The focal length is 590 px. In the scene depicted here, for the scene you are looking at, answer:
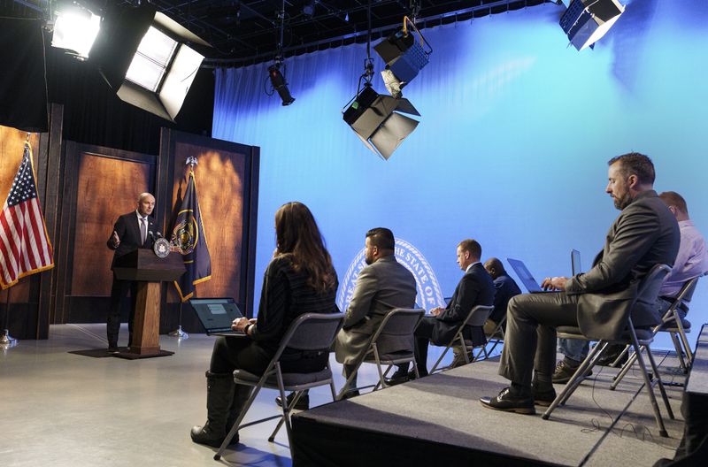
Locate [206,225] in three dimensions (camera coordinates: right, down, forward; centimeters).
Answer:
(-219, -11, 872)

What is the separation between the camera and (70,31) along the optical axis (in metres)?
6.25

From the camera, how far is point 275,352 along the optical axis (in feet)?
9.09

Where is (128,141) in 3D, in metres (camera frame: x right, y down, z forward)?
(-4.06, -1.65, 10.58)

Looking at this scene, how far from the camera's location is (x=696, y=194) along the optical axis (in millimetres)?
6750

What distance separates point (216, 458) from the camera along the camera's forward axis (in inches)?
110

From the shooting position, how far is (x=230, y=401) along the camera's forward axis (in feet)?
10.0

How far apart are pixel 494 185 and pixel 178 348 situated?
4608 millimetres

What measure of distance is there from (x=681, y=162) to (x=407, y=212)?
3.57m

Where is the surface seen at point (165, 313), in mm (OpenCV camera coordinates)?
(-2651, 1129, 8266)

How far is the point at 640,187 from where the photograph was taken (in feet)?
9.13

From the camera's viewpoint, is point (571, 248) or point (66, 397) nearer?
point (66, 397)

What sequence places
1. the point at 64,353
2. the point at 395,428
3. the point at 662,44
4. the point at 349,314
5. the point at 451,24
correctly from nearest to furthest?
1. the point at 395,428
2. the point at 349,314
3. the point at 64,353
4. the point at 662,44
5. the point at 451,24

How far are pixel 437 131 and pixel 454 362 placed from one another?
4199mm

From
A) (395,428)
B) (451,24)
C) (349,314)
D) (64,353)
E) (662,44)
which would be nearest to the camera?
(395,428)

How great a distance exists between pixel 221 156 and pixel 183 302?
2287 millimetres

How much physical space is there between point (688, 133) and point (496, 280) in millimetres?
3298

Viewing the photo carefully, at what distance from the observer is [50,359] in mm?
5598

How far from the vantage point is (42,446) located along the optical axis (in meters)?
2.89

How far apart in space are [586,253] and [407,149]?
2945mm

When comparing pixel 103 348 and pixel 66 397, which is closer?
pixel 66 397

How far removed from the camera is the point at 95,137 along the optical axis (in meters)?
10.1

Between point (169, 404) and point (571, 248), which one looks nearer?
point (169, 404)
